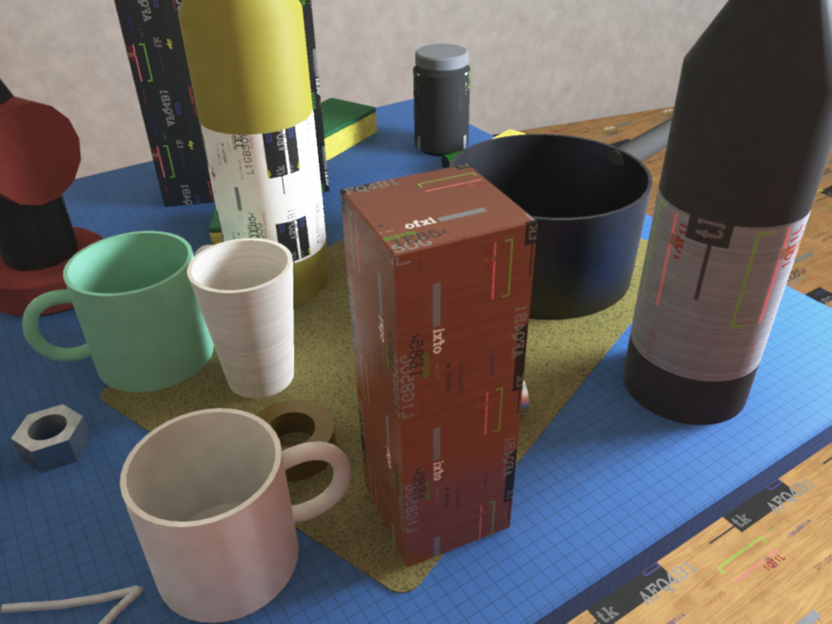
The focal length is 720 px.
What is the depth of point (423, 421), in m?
0.35
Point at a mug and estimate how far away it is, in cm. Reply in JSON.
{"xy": [213, 483], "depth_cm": 43.3}
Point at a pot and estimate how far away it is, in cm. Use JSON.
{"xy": [569, 187], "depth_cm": 70.0}
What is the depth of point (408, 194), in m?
0.33
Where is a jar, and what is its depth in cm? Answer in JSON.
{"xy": [441, 99], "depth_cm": 83.1}
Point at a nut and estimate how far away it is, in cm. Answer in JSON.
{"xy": [56, 446], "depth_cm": 47.0}
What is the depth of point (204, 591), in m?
0.37
